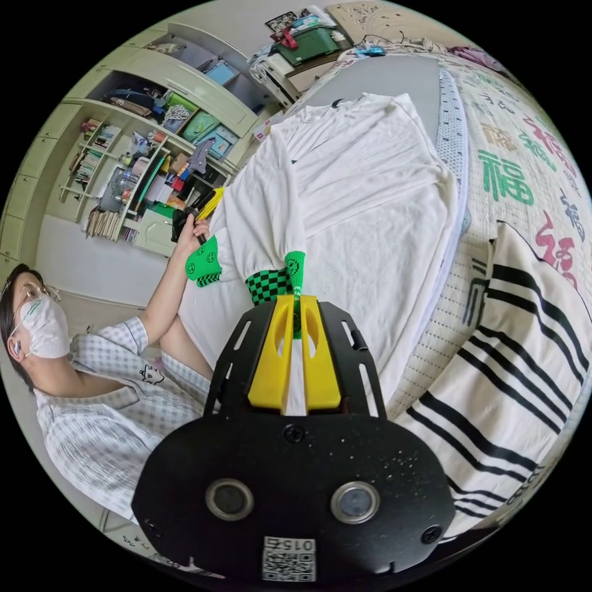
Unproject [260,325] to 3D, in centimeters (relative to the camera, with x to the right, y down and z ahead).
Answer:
(-2.0, 1.4, 9.1)

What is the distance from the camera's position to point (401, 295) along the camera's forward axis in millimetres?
149

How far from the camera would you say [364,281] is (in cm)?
17.2

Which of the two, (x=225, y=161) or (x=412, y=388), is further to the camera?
(x=225, y=161)

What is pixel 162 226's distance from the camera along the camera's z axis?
134.1 cm

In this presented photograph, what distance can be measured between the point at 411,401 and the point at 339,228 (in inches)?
8.18

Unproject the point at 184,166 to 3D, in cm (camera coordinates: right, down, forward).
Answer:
(-111.7, -131.4, 119.5)

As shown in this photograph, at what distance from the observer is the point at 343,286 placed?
18.4 centimetres

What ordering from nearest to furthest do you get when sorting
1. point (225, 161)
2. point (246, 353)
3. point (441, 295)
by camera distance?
point (246, 353)
point (441, 295)
point (225, 161)

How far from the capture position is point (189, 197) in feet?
5.49

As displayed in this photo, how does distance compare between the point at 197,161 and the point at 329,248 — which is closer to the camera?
the point at 329,248

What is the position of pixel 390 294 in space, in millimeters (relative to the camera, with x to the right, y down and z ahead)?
(89, -5, 155)

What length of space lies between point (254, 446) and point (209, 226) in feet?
1.61

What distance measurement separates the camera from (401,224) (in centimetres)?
15.6

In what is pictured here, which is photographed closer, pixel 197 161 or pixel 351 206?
pixel 351 206

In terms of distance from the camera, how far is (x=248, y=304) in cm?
25.9

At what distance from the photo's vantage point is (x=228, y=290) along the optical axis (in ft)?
0.97

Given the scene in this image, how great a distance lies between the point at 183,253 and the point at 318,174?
1.176ft

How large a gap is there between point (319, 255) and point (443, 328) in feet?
0.53

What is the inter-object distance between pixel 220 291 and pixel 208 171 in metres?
1.75

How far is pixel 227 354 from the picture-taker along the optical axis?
7.6 cm

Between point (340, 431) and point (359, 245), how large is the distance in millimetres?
178

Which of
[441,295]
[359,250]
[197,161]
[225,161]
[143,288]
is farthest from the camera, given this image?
[143,288]
